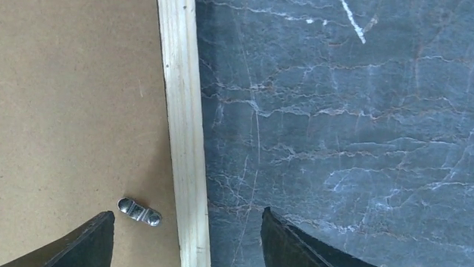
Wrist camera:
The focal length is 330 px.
Q: From the fingertips, how far forward (along the gripper axis) is the small metal clip seen at 144,214 in centimetres?
A: Around 0.8 cm forward.
Q: What's the left-right separation from the fingertips to the small metal clip seen at 144,214 in centimetres?
A: Looks like 2.1 cm left.
